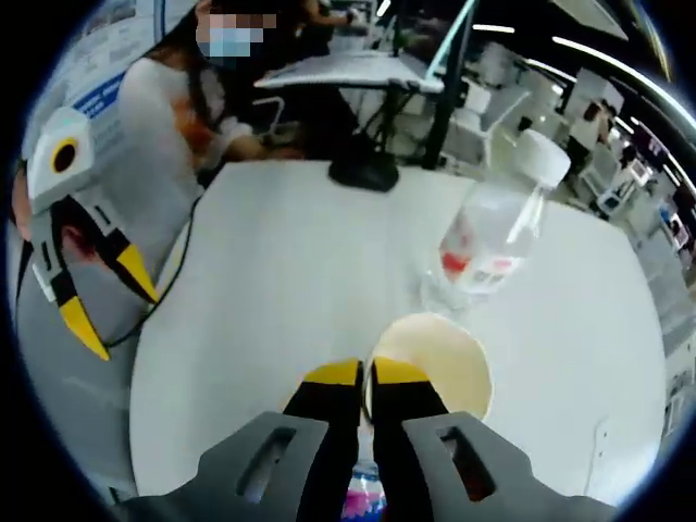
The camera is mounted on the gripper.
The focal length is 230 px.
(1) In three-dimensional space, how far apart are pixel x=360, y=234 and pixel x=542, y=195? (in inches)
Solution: About 7.6 inches, straight-line.
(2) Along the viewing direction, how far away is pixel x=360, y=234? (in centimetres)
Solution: 26.0 centimetres from the camera.
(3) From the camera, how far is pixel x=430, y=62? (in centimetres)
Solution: Close to 21.6 centimetres.
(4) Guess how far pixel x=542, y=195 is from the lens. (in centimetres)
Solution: Around 9.4 centimetres.
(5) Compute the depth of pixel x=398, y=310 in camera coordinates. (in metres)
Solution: Close to 0.209 metres.
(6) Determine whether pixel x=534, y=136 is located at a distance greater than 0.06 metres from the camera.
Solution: yes
